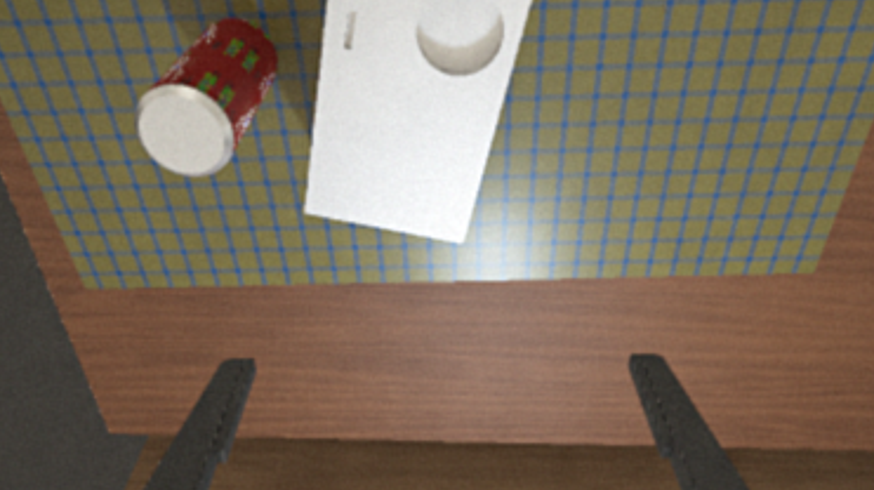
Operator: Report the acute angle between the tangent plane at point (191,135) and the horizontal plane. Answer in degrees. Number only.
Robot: 0
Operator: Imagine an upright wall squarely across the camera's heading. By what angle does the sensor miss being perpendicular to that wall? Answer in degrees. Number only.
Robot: 33
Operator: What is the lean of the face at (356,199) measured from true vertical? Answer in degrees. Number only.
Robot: 90
